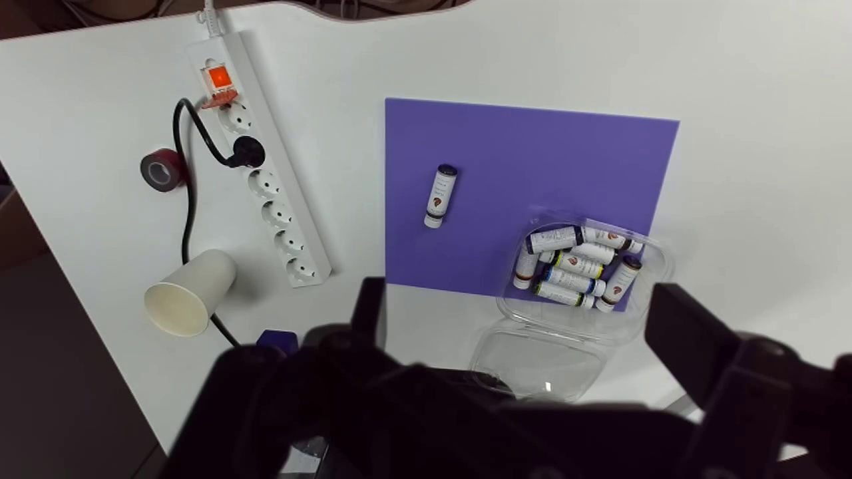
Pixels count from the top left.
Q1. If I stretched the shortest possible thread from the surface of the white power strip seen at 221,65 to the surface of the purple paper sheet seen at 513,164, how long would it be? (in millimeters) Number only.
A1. 78

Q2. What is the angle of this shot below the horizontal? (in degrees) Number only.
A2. 60

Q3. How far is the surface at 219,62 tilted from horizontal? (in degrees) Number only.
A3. 9

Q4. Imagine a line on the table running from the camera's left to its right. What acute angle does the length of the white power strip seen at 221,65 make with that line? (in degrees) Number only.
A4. 75

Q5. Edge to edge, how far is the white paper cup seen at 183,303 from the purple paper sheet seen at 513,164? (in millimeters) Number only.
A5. 214

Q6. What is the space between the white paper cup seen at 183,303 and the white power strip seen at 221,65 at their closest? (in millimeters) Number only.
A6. 83

